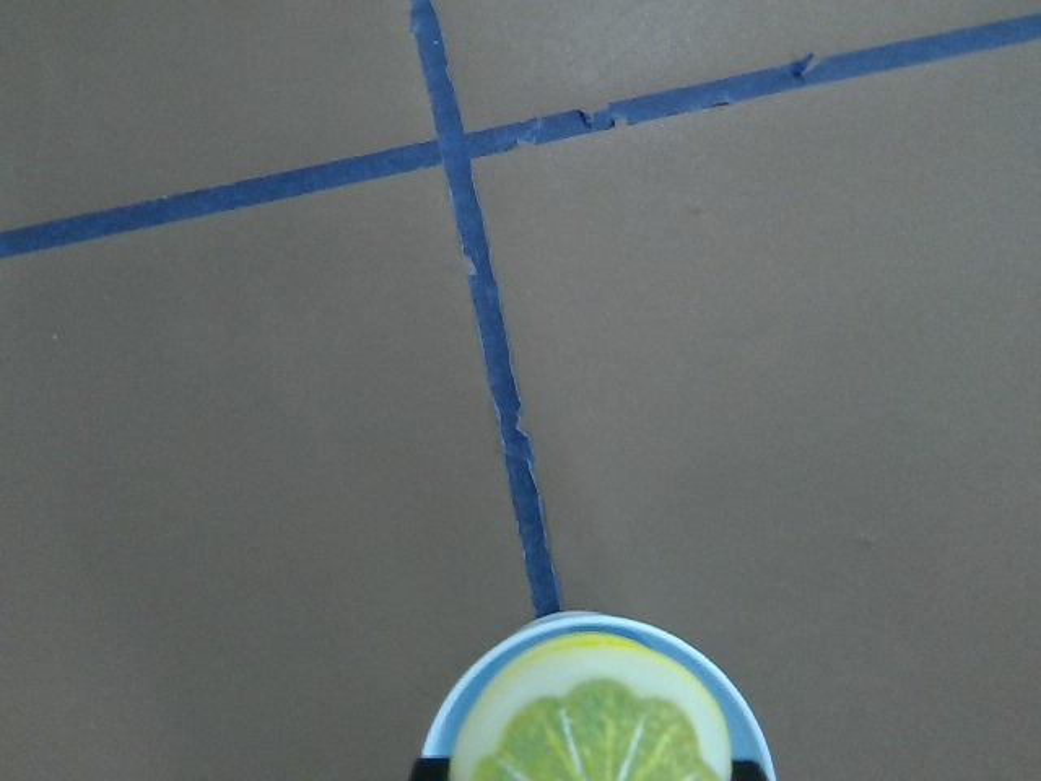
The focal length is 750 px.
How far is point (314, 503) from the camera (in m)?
0.256
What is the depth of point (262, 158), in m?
0.274
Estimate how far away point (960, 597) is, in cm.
24.7
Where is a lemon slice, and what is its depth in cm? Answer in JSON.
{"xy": [591, 706], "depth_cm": 13.5}
